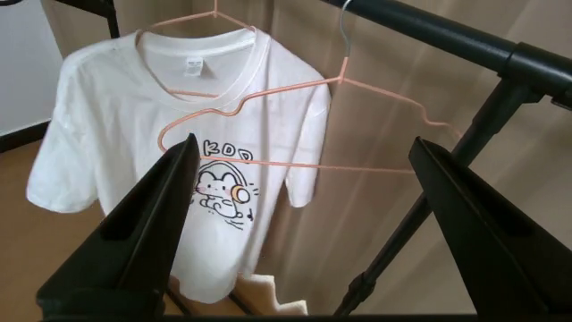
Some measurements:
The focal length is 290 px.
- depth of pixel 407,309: 31 inches
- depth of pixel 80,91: 17 inches
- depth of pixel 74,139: 18 inches
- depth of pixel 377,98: 21 inches
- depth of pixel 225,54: 18 inches
